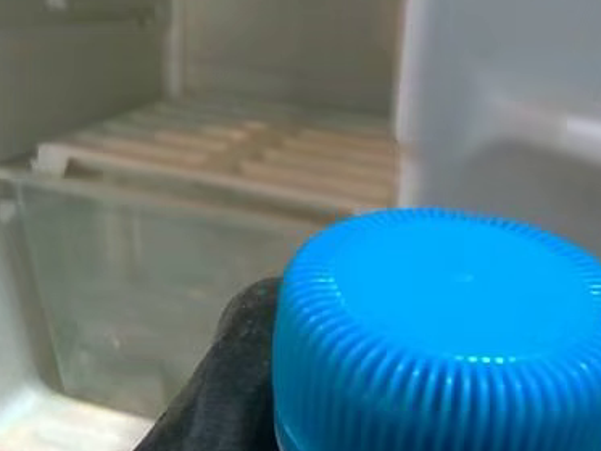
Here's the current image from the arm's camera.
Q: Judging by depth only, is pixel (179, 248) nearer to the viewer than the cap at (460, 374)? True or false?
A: False.
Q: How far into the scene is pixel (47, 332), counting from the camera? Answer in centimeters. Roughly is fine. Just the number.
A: 61
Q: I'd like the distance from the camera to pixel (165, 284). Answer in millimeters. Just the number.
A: 537
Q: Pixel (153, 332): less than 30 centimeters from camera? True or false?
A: False.
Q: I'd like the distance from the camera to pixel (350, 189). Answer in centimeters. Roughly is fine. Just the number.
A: 47
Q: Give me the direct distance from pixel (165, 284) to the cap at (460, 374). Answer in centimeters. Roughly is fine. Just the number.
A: 50
